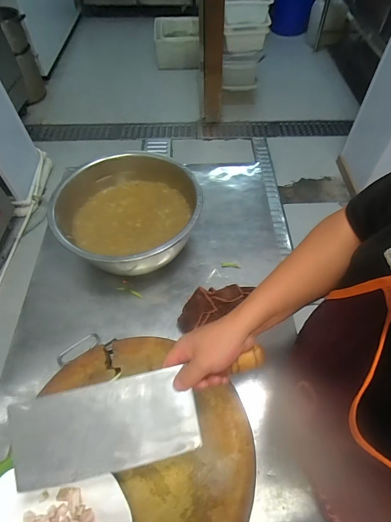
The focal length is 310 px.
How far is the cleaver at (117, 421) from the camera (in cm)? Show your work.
Endpoints: (10, 450), (196, 406)
Actual size ≈ 24.6 cm
Size in pixels = √((196 - 10)² + (450 - 406)²) = 191 px
Depth = focal length · actual size / size in pixels = 310 · 24.6 / 191 = 39.9 cm
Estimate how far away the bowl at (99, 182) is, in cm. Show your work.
Endpoints: (48, 209), (201, 209)
Actual size ≈ 35.7 cm
Size in pixels = 201 - 48 = 153 px
Depth = focal length · actual size / size in pixels = 310 · 35.7 / 153 = 72.3 cm
